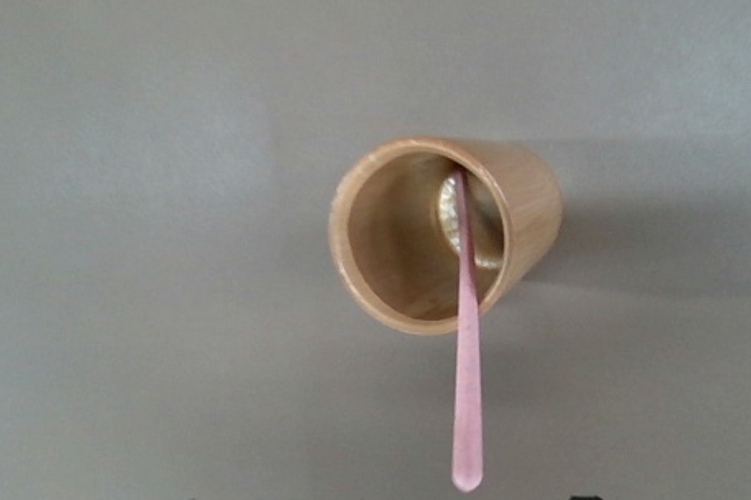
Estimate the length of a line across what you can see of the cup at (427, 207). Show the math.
Physical size ≈ 8.0 cm
Opposite edges: (374, 151), (506, 291)
Size in the image = √((506 - 374)² + (291 - 151)²) = 192 px
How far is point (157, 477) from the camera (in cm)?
51.8
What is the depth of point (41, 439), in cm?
55.9
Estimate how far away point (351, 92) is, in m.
0.393
